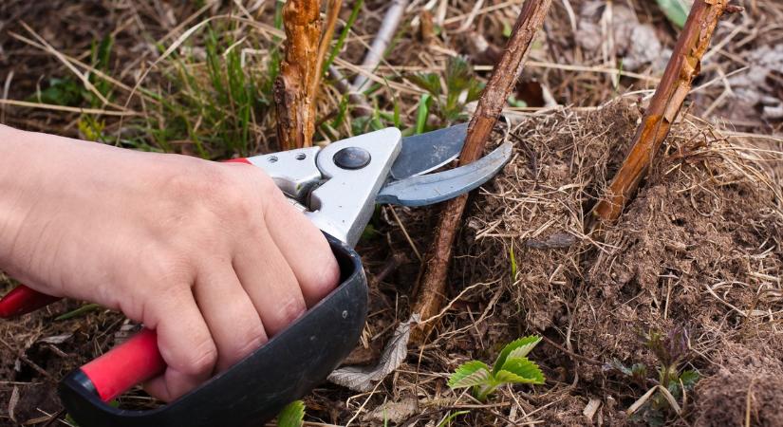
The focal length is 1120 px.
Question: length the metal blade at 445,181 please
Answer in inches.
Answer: 2.4 inches

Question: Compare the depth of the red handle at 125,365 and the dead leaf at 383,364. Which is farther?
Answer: the dead leaf

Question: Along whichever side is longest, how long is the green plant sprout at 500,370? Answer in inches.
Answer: 1.6 inches

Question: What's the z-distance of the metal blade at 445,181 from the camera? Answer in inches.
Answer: 18.9 inches

